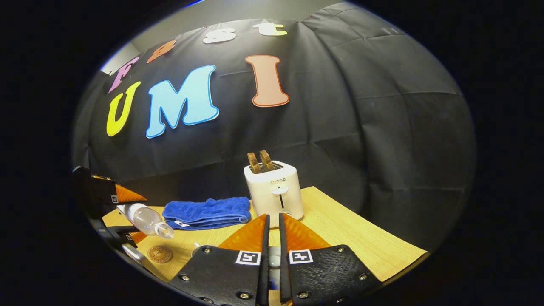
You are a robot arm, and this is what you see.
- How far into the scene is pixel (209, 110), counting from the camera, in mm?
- 442 millimeters
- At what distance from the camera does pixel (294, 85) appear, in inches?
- 20.9 inches
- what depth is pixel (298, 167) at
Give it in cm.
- 56.1 centimeters
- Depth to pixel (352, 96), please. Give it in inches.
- 16.6 inches
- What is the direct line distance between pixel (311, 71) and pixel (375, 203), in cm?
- 71.8 centimeters
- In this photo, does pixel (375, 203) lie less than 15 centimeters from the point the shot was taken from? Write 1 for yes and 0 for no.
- 0
